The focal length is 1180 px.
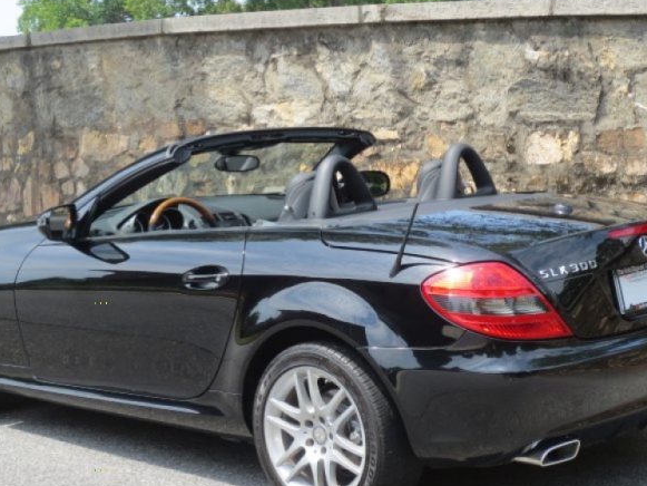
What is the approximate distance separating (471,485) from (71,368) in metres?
1.89

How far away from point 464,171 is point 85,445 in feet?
11.5

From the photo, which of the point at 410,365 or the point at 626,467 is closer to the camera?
the point at 410,365

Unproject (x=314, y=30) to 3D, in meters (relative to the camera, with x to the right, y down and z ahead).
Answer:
(-0.06, -1.51, 8.37)

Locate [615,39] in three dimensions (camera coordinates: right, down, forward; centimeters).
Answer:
(180, -125, 726)

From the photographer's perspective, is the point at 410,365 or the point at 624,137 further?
the point at 624,137

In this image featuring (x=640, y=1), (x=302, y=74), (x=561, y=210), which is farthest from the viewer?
(x=302, y=74)

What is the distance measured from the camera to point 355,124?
8.21 metres

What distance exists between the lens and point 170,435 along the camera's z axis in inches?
227

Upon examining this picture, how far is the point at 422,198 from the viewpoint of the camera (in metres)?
5.23

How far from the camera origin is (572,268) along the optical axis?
412 centimetres

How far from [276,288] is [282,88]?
14.1 feet

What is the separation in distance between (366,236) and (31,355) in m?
2.01

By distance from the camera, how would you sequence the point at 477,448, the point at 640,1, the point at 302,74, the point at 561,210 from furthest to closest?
1. the point at 302,74
2. the point at 640,1
3. the point at 561,210
4. the point at 477,448

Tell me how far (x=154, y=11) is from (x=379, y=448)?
52448 millimetres

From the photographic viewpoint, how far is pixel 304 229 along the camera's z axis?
4.58m

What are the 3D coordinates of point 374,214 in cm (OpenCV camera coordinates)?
(21, -11, 473)

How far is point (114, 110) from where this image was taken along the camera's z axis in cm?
968

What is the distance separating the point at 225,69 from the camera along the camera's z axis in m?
8.89

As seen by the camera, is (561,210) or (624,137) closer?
(561,210)

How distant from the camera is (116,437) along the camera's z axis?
18.8 feet

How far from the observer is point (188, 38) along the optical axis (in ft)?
30.0

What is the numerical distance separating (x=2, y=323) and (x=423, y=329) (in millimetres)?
2512
